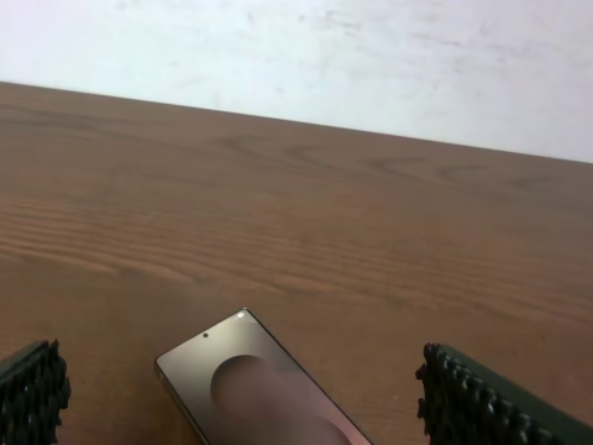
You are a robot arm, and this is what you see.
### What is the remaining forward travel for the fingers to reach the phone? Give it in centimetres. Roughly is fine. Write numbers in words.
Ten centimetres

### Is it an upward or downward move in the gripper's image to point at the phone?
Down

